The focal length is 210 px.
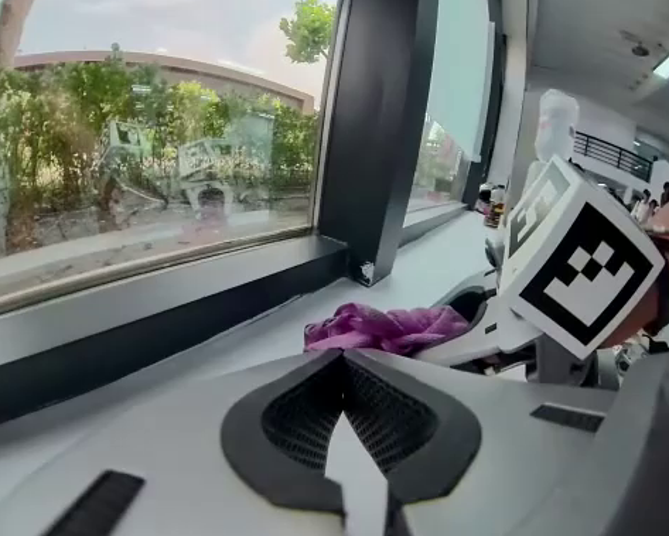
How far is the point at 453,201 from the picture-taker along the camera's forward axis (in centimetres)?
122.4

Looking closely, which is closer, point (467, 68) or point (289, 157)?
point (289, 157)

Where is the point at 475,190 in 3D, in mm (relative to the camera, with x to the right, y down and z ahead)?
(1113, -593, 1423)

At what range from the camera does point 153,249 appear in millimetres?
191

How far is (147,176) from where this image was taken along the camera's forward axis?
0.161 meters

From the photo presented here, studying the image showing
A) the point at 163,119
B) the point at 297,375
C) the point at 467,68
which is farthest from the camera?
the point at 467,68

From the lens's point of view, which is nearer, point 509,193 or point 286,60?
point 286,60

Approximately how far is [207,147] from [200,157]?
1.4 centimetres

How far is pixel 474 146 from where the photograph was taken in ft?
4.189

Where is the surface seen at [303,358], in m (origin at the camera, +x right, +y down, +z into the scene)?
(-0.015, 0.043, 0.099)

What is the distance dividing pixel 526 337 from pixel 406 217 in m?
0.536

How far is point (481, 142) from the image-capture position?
126.8cm

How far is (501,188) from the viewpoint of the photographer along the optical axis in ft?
2.963

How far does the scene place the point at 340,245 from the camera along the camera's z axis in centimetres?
31.2

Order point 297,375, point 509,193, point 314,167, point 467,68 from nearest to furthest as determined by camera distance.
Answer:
point 297,375, point 314,167, point 467,68, point 509,193

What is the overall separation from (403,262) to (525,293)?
13.37 inches

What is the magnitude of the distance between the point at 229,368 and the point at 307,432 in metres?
0.118

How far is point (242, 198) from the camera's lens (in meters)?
0.252

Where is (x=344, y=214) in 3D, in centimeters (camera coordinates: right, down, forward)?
(1.4, -7.8, 30.3)

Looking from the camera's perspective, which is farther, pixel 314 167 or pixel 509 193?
pixel 509 193

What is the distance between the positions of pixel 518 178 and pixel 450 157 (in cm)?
175.8

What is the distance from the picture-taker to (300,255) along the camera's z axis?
266 mm

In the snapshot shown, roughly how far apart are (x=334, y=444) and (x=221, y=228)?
0.250 m
